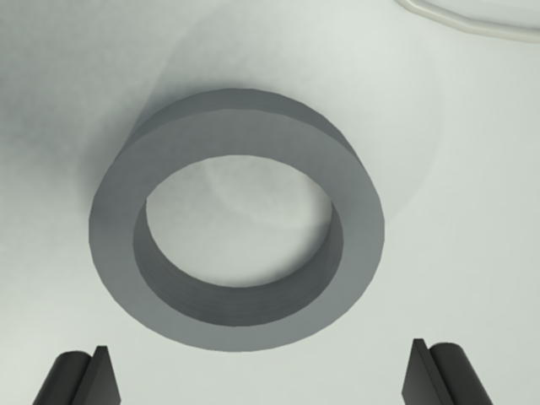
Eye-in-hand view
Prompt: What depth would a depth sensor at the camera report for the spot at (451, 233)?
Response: Its depth is about 18.5 cm.

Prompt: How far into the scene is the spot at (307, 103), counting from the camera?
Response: Approximately 15.2 cm.

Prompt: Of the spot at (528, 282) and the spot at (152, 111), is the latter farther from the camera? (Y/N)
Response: N

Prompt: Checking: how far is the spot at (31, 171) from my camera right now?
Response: The camera is 16.0 cm from the spot at (31, 171).

